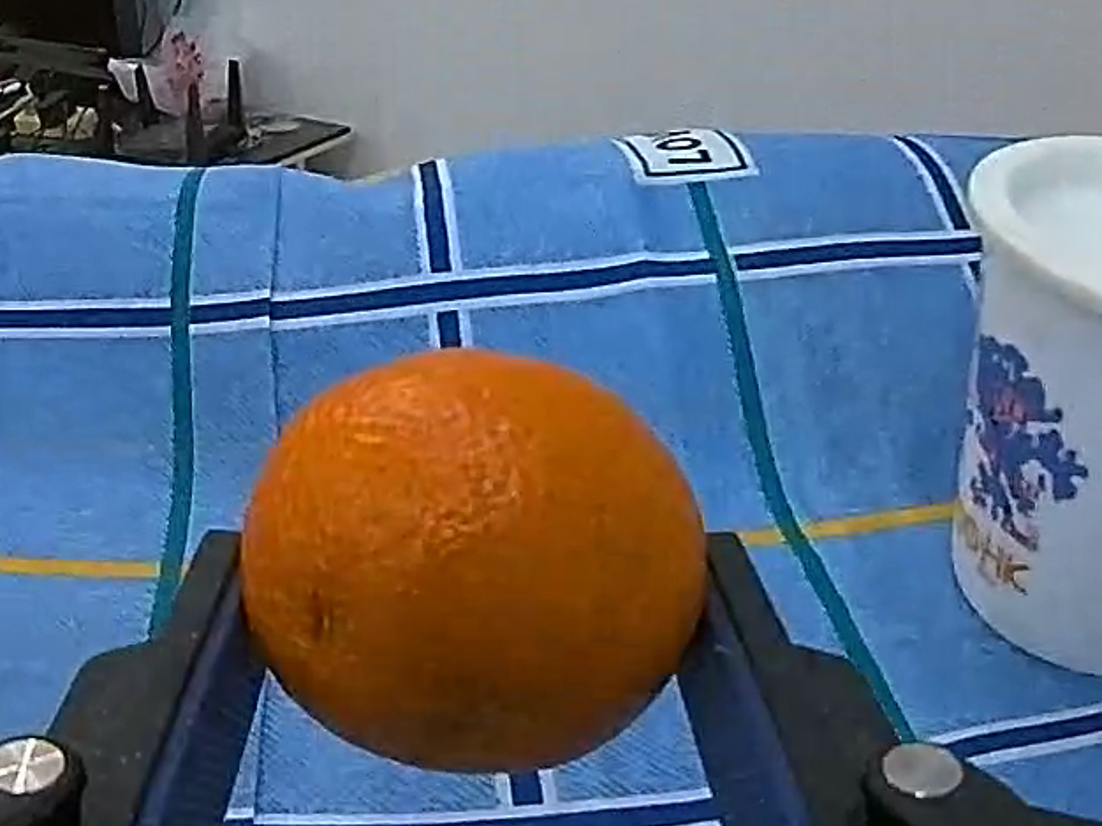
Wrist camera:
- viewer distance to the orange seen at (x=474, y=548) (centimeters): 9.3
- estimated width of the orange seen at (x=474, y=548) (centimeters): 4.5
